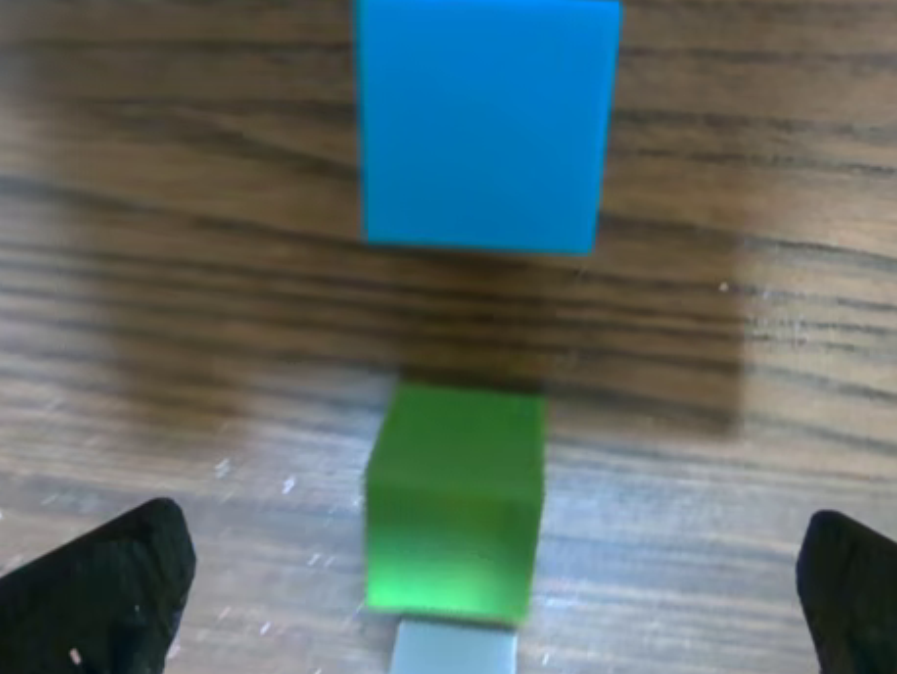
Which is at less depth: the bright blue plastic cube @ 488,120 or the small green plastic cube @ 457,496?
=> The bright blue plastic cube.
